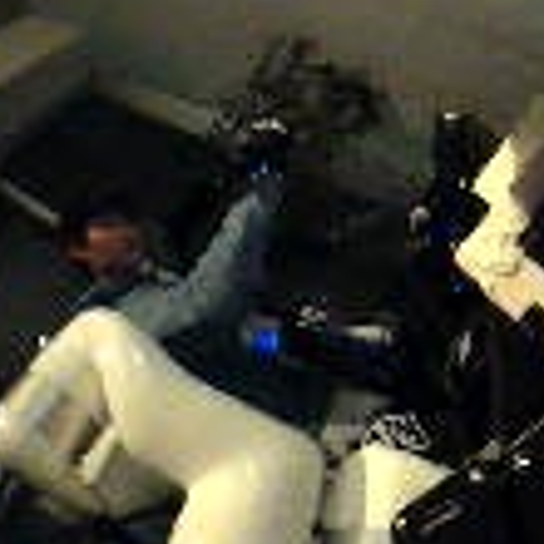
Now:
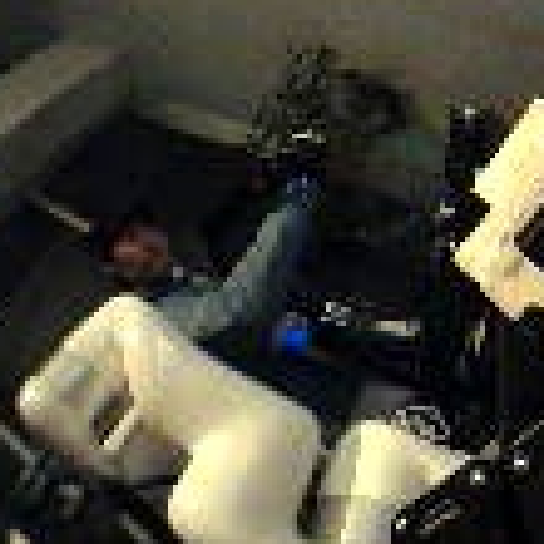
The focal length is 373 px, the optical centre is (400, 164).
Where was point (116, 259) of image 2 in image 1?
[87, 247]
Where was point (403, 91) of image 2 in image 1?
[377, 89]
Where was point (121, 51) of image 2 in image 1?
[86, 30]
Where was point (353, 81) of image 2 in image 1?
[328, 76]
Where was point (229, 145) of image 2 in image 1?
[195, 133]
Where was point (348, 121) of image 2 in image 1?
[320, 116]
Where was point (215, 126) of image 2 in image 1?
[180, 111]
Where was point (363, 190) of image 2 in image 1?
[327, 187]
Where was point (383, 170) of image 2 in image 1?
[352, 167]
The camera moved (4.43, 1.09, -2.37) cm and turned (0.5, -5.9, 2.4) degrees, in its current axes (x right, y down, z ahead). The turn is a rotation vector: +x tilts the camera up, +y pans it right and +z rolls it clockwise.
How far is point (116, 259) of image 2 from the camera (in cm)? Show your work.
Same point in image 1: (87, 247)
Lens distortion: too large to triangulate
Depth by eye ~ 82.0 cm
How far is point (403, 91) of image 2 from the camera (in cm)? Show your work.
Same point in image 1: (377, 89)
Lens distortion: small
Corrected for the turn = (377, 89) rotated by (-0.5, 5.9, -2.4) degrees = (412, 93)
Parallax in x = 412 - 403 = 9 px, too small to triangulate
Depth by eye ~ 216.4 cm
